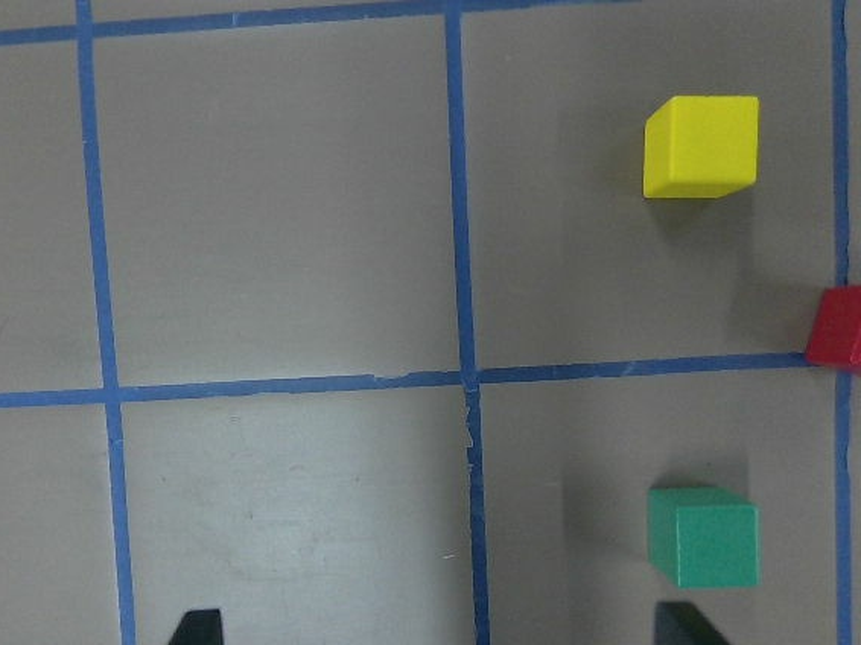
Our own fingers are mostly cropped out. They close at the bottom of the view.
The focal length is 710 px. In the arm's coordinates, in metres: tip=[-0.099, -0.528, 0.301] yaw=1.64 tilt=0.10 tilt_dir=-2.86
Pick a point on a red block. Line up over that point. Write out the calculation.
Red block: pixel (835, 338)
Where the gripper would land: (411, 449)
Error right in the image ≈ 0.257 m
Error up in the image ≈ 0.067 m
Image right, in the arm's axes = (cos(yaw), sin(yaw)) = (cos(1.64), sin(1.64)) = (-0.069, 0.998)
Image up, in the arm's axes = (-sin(yaw), cos(yaw)) = (-0.998, -0.069)
Move = error right × image right + error up × image up = 0.257 × (-0.069, 0.998) + 0.067 × (-0.998, -0.069) = (-0.085, 0.252) m
Goal = tip + move = (-0.099, -0.528) + (-0.085, 0.252) = (-0.184, -0.276) m
Length of the move = √((-0.085)² + 0.252²) = 0.266 m
Lined up before moving (within 0.02 m)? 0.266 ≥ 0.02, so no
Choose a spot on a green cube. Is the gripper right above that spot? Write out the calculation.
Green cube: pixel (703, 528)
Where the gripper would land: (411, 449)
Error right in the image ≈ 0.170 m
Error up in the image ≈ -0.044 m
Image right, in the arm's axes = (cos(yaw), sin(yaw)) = (cos(1.64), sin(1.64)) = (-0.069, 0.998)
Image up, in the arm's axes = (-sin(yaw), cos(yaw)) = (-0.998, -0.069)
Move = error right × image right + error up × image up = 0.170 × (-0.069, 0.998) + (-0.044) × (-0.998, -0.069) = (0.032, 0.173) m
Goal = tip + move = (-0.099, -0.528) + (0.032, 0.173) = (-0.067, -0.355) m
Length of the move = √(0.032² + 0.173²) = 0.176 m
Lined up (within 0.02 m)? 0.176 ≥ 0.02, so no
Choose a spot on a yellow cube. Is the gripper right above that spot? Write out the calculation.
Yellow cube: pixel (700, 137)
Where the gripper would land: (411, 449)
Error right in the image ≈ 0.167 m
Error up in the image ≈ 0.183 m
Image right, in the arm's axes = (cos(yaw), sin(yaw)) = (cos(1.64), sin(1.64)) = (-0.069, 0.998)
Image up, in the arm's axes = (-sin(yaw), cos(yaw)) = (-0.998, -0.069)
Move = error right × image right + error up × image up = 0.167 × (-0.069, 0.998) + 0.183 × (-0.998, -0.069) = (-0.194, 0.154) m
Goal = tip + move = (-0.099, -0.528) + (-0.194, 0.154) = (-0.293, -0.374) m
Length of the move = √((-0.194)² + 0.154²) = 0.248 m
Lined up (within 0.02 m)? 0.248 ≥ 0.02, so no
